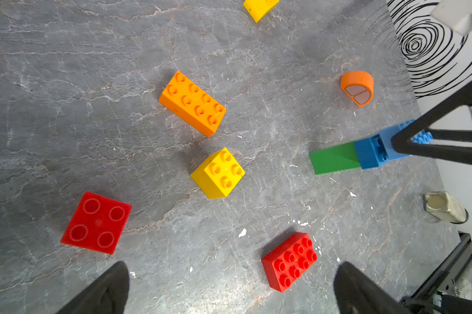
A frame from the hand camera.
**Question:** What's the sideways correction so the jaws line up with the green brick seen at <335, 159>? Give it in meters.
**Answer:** 0.136 meters to the right or so.

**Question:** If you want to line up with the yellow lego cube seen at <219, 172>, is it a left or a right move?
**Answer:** Confirmed: left.

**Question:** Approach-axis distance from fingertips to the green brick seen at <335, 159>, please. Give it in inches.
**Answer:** Approximately 7.3 inches.

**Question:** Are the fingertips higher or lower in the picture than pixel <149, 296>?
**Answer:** The fingertips are higher in the picture.

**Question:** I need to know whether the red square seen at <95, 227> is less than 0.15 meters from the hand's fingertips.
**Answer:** yep

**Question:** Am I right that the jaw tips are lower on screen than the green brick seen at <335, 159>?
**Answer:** Yep.

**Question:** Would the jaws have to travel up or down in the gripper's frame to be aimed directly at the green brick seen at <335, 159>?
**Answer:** Go down.

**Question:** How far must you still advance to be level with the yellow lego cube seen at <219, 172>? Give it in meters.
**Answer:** Around 0.102 meters to go.

